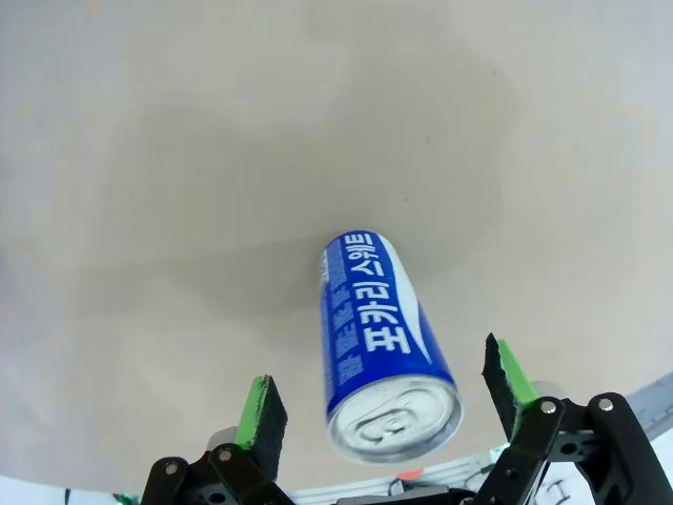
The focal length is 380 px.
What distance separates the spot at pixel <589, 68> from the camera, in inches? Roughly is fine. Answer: 7
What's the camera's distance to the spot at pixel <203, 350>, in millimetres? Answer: 273
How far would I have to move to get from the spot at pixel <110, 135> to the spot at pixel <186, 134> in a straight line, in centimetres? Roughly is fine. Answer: 5
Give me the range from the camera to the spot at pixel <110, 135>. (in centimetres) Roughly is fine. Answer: 19
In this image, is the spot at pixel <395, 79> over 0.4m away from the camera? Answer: no
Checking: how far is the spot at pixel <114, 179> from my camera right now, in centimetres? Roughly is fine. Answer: 21
